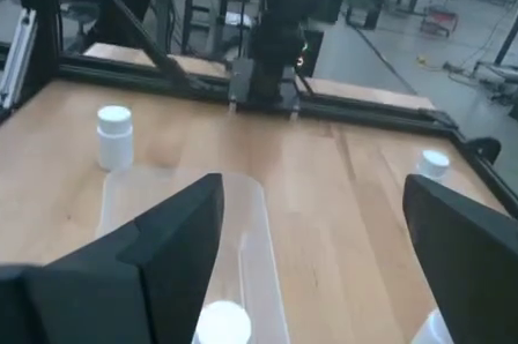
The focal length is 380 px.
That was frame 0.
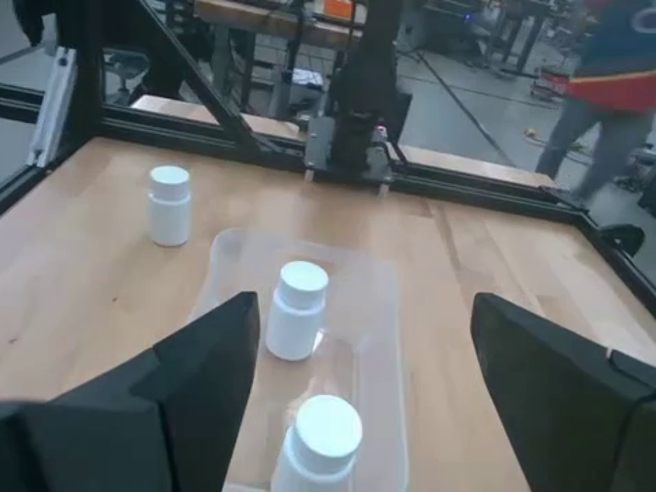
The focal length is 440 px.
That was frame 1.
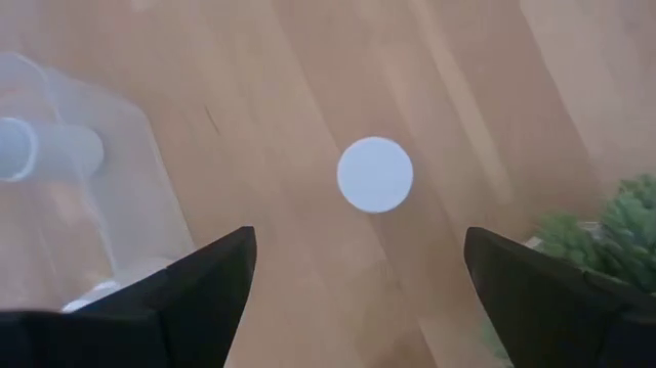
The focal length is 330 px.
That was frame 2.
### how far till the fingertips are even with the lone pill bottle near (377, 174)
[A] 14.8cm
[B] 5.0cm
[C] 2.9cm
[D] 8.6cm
B

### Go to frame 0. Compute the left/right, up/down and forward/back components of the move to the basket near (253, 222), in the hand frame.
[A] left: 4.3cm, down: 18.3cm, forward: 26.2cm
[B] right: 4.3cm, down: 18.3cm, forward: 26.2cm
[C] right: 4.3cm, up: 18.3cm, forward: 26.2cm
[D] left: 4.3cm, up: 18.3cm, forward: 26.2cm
A

